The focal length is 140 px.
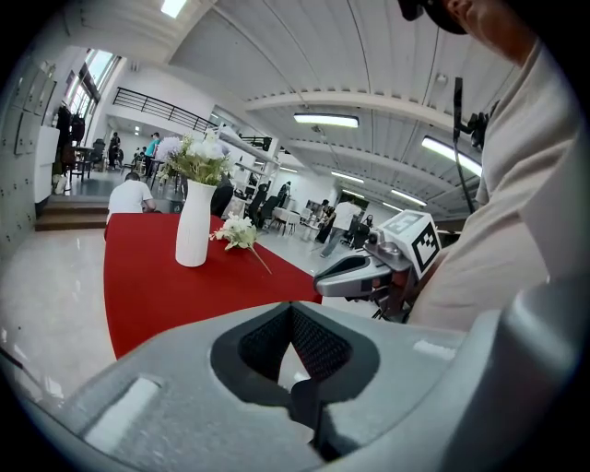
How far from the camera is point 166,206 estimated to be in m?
2.22

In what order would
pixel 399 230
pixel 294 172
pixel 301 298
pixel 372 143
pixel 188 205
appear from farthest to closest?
pixel 294 172 > pixel 372 143 > pixel 301 298 > pixel 188 205 > pixel 399 230

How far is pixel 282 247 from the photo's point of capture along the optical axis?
3.03m

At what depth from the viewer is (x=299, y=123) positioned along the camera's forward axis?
2879 millimetres

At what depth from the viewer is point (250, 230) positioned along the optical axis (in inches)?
21.33

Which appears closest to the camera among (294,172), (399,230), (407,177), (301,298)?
(399,230)

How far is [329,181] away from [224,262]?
15.481ft

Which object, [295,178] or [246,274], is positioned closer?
[246,274]

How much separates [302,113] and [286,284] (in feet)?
9.15

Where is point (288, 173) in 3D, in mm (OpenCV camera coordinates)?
(-126, -2277, 5028)

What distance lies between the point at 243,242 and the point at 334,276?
1.373 ft

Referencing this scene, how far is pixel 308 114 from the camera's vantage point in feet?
6.45

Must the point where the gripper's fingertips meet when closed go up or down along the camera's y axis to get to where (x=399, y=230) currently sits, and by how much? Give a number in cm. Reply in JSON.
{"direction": "up", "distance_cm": 5.8}

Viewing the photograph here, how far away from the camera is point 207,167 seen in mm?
286

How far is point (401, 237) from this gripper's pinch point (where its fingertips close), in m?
0.16

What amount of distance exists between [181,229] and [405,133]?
10.501 ft

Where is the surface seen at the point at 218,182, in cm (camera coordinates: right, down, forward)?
(-19.8, -13.8, 34.0)

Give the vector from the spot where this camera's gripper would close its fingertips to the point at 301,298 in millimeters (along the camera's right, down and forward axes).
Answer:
(25, 148, 302)

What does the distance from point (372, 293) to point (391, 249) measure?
0.07 m

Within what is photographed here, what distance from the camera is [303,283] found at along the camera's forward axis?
1.646ft

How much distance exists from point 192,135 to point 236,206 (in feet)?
6.42

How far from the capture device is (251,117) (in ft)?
9.10

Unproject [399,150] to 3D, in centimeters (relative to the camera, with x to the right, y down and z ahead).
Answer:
(234.9, -180.9, 231.1)

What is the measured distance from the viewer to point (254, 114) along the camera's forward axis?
109.66 inches

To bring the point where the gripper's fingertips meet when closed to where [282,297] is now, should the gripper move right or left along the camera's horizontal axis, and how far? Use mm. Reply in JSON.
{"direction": "left", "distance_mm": 34}

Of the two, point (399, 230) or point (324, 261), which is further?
point (324, 261)

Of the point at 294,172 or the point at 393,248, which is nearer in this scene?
the point at 393,248
